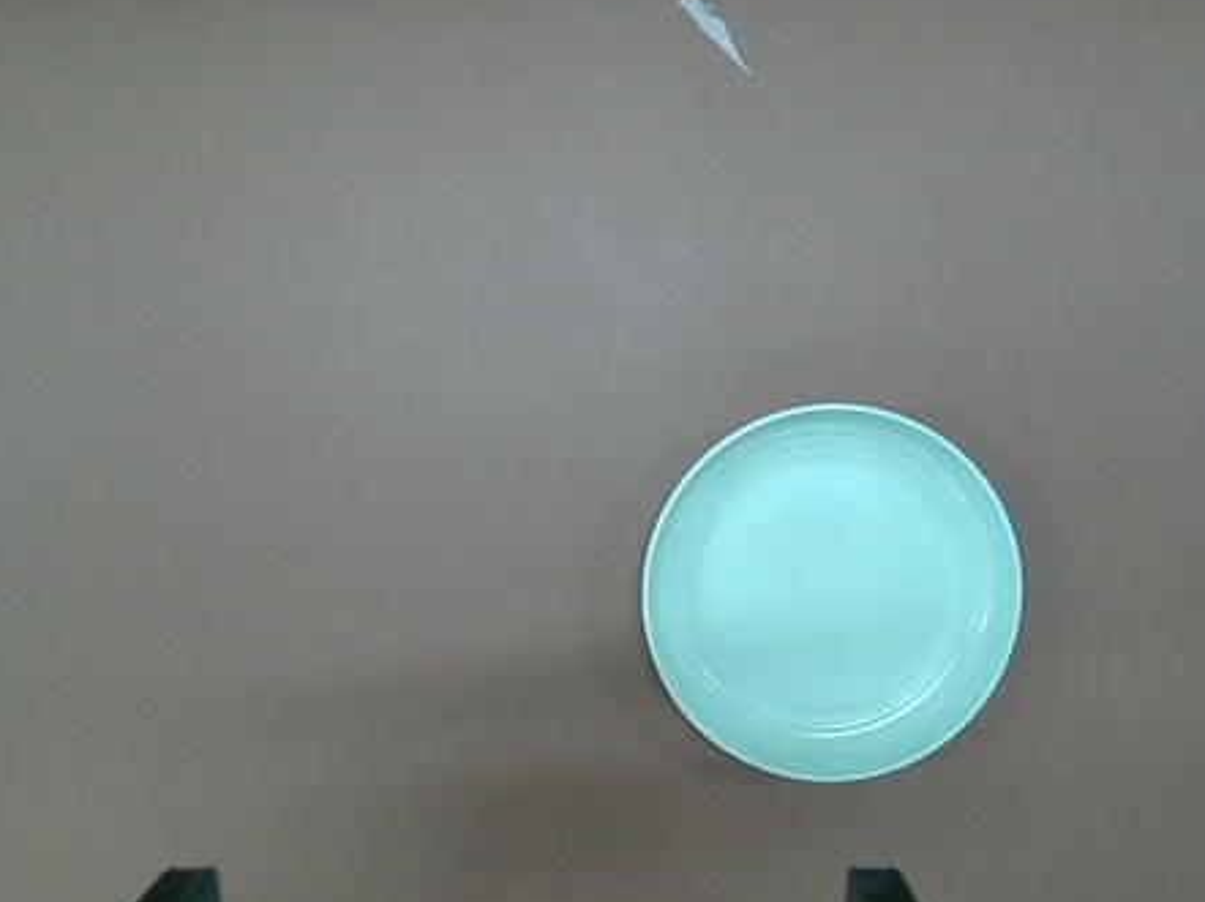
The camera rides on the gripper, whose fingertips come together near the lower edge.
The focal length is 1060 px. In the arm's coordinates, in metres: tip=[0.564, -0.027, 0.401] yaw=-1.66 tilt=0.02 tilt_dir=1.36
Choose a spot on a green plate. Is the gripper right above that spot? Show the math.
Green plate: at (832, 592)
Where the gripper would land: (600, 542)
Offset right in the picture ≈ 0.124 m
Offset up in the picture ≈ -0.028 m
Picture right, in the arm's axes = (cos(yaw), sin(yaw)) = (cos(-1.66), sin(-1.66)) = (-0.089, -0.996)
Picture up, in the arm's axes = (-sin(yaw), cos(yaw)) = (0.996, -0.089)
Move = offset right × picture right + offset up × picture up = 0.124 × (-0.089, -0.996) + (-0.028) × (0.996, -0.089) = (-0.039, -0.121) m
New position = tip + move = (0.564, -0.027) + (-0.039, -0.121) = (0.525, -0.148) m
Length of the move = √((-0.039)² + (-0.121)²) = 0.127 m
Lined up (within 0.02 m)? 0.127 ≥ 0.02, so no
